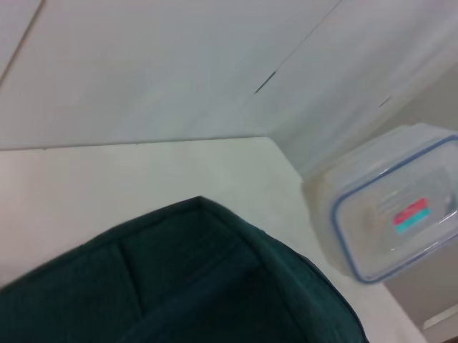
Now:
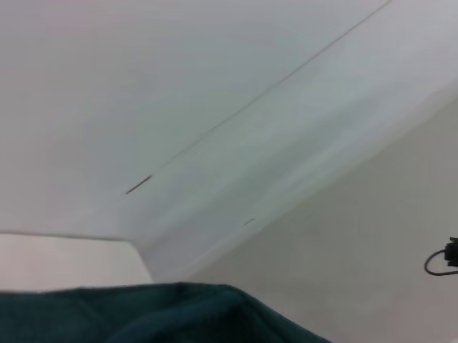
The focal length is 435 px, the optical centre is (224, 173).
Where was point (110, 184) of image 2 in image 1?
[238, 87]
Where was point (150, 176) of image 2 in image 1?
[274, 72]
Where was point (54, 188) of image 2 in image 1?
[192, 99]
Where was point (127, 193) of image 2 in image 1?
[255, 92]
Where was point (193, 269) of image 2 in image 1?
[333, 155]
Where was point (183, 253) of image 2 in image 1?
[320, 141]
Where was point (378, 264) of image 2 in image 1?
out of view
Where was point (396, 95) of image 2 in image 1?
out of view
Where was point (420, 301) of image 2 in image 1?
out of view
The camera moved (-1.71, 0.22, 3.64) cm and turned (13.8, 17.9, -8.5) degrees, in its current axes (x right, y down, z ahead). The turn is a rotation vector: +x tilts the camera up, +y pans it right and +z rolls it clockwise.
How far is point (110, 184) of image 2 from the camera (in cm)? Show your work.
Match in image 1: (238, 87)
Lens distortion: small
Corrected for the turn = (238, 87) rotated by (-13.8, -17.9, 8.5) degrees = (105, 185)
Shift in x = 105 - 110 = -5 px, too small to triangulate
Depth ≈ 56.1 cm
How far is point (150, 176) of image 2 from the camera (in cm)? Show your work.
Match in image 1: (274, 72)
Lens distortion: small
Corrected for the turn = (274, 72) rotated by (-13.8, -17.9, 8.5) degrees = (144, 177)
Shift in x = 144 - 150 = -6 px, too small to triangulate
Depth ≈ 60.6 cm
